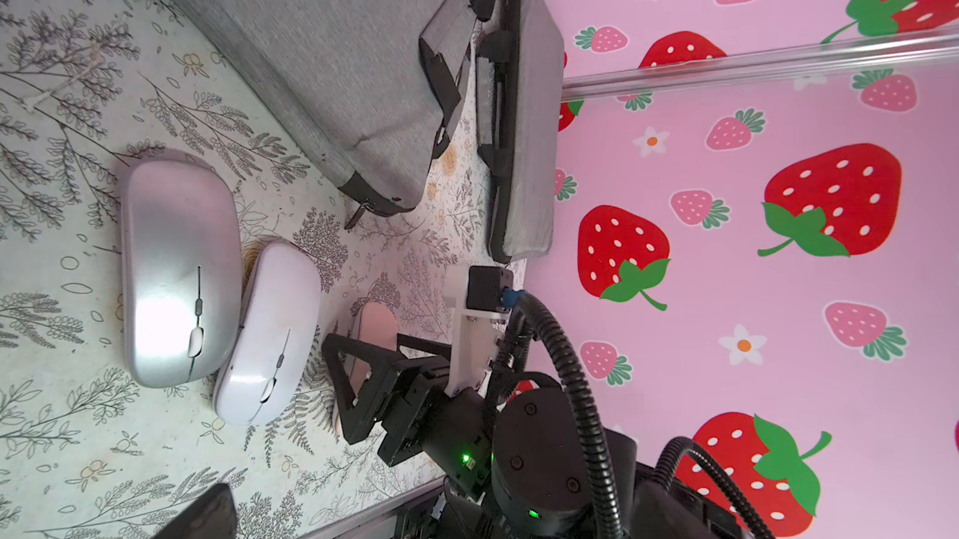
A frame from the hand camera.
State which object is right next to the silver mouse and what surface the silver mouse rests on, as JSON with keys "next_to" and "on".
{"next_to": "white computer mouse", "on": "patterned cloth or tabletop covering"}
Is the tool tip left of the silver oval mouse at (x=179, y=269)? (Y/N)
N.
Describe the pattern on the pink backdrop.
Strawberries and small white flowers
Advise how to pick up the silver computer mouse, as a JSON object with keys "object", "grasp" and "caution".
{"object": "silver computer mouse", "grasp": "grip gently across its two long sides", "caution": "avoid pressing the buttons or scroll wheel, and do not knock the neighbouring object"}
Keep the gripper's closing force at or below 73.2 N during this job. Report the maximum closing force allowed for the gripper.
73.2 N
